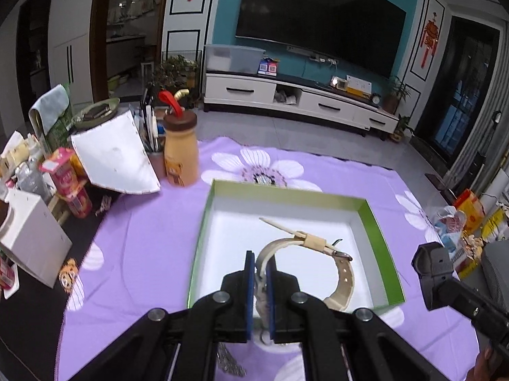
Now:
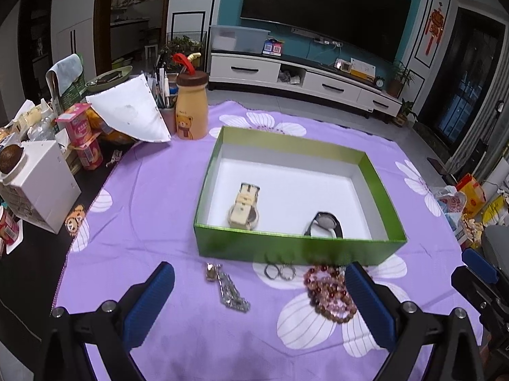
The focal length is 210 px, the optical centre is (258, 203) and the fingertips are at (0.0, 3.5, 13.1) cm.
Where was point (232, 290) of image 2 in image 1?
[229, 358]
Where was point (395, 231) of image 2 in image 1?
[394, 293]
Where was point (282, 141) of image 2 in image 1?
[278, 194]
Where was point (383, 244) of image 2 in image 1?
[381, 309]
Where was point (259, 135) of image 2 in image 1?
[253, 188]
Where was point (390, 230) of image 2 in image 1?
[389, 291]
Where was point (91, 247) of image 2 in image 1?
[87, 307]
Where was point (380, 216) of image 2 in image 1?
[380, 273]
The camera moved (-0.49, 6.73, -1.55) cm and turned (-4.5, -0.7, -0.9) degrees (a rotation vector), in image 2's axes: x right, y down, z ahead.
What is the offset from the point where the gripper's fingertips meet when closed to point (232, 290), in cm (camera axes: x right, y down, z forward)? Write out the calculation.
Match in image 1: (229, 358)
Lens distortion: too large to triangulate
Estimated depth ~ 22.5 cm
Right of the camera ~ -3.0 cm
Down from the camera ~ 10.1 cm
From the fingertips = (right, down, depth) - fingertips = (-3.0, 10.1, 22.5) - (0.0, 3.5, 13.1) = (-3.0, 6.6, 9.4) cm
If I closed now, would that point be between the fingertips? no
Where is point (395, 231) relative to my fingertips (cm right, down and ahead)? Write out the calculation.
Match in image 1: (394, 293)
Lens distortion: too large to triangulate
Estimated depth ~ 25.9 cm
Right of the camera ~ 20.1 cm
Down from the camera ~ 4.2 cm
From the fingertips = (right, down, depth) - fingertips = (20.1, 4.2, 25.9) - (0.0, 3.5, 13.1) = (20.1, 0.7, 12.8) cm
If I closed now, would that point be between the fingertips? no
